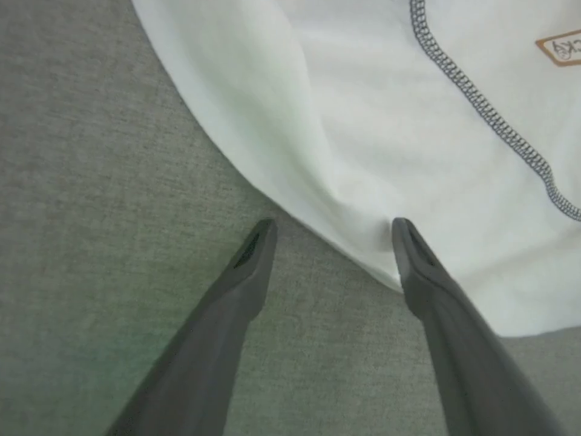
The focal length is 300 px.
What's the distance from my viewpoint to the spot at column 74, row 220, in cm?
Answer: About 9.9 centimeters from the camera.
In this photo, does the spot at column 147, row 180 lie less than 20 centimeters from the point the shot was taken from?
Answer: yes
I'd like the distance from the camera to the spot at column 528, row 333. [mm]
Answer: Around 143 millimeters.
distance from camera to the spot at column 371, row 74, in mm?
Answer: The spot at column 371, row 74 sits about 121 millimeters away.
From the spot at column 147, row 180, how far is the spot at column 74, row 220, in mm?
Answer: I get 24 millimeters.
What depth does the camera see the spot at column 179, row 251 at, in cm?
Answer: It's roughly 10.6 centimeters from the lens.
